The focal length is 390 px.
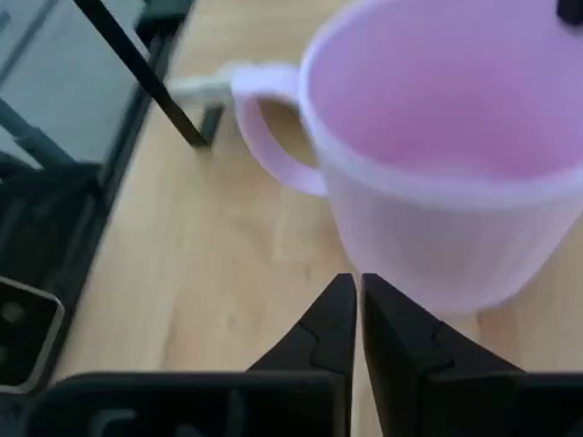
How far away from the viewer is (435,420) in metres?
0.058

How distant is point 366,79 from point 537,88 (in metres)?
0.055

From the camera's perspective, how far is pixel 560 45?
108 mm

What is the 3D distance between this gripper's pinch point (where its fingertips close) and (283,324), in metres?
0.077

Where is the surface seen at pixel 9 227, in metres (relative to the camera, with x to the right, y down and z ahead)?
(-0.133, 0.004, 0.197)

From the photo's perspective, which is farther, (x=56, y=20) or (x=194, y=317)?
(x=56, y=20)

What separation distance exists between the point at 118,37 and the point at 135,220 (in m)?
0.097

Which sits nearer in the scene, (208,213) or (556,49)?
(556,49)

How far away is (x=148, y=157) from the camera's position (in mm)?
254

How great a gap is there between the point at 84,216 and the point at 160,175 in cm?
4.9

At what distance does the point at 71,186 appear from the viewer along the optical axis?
239 millimetres

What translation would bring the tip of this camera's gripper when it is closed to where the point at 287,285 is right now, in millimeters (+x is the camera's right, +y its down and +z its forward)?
(-21, 12, 77)

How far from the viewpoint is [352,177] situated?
0.093 meters

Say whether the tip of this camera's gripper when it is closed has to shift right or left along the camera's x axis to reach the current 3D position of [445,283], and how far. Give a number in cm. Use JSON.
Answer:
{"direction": "right", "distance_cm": 3.0}

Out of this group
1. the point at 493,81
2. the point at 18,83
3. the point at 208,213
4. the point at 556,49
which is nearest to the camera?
the point at 556,49

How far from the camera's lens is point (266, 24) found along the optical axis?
0.212 m

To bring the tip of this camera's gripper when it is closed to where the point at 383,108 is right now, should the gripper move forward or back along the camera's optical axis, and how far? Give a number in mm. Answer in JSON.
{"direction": "forward", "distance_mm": 32}

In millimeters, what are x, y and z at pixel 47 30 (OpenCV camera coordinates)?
(-1178, -913, 2019)

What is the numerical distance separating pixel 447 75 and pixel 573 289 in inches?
3.86

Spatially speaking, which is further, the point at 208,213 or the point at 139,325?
the point at 208,213

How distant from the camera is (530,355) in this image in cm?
14.1

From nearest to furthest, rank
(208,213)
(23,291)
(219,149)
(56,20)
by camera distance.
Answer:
(23,291)
(208,213)
(219,149)
(56,20)

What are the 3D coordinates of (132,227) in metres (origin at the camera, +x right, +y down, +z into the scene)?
(-0.088, 0.005, 0.229)

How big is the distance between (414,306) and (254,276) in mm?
119

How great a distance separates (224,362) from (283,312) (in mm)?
33

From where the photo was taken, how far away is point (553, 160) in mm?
128

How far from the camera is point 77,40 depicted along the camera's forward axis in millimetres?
1897
